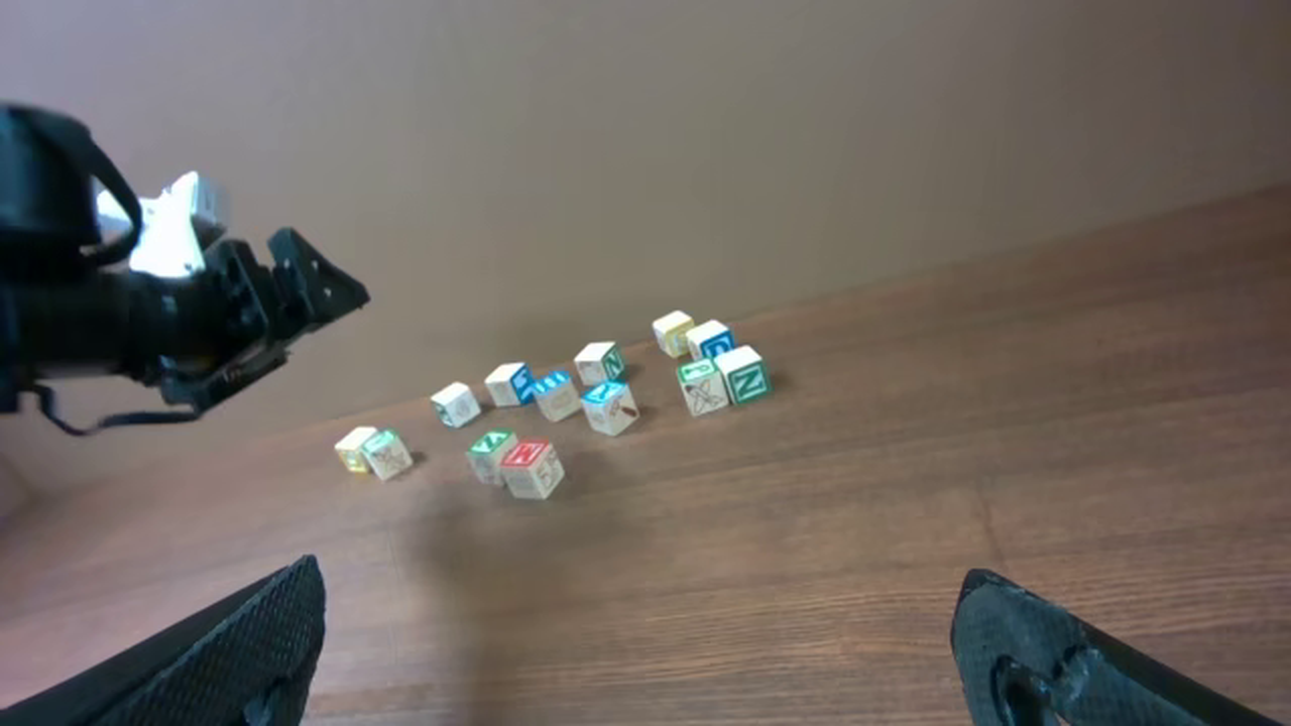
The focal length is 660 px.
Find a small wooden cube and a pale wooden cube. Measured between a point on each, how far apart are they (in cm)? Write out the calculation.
Small wooden cube: pixel (531, 464), depth ≈ 45.4 cm
Pale wooden cube: pixel (495, 444), depth ≈ 49.5 cm
Difference across the image ≈ 3.5 cm
Depth difference = 49.5 - 45.4 = 4.1 cm
Straight-line distance = sqrt(difference across the image^2 + depth difference^2) = sqrt(3.5^2 + 4.1^2) = 5.4 cm
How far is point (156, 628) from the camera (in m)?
0.482
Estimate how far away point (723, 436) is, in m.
0.457
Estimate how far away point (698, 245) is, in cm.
60.2
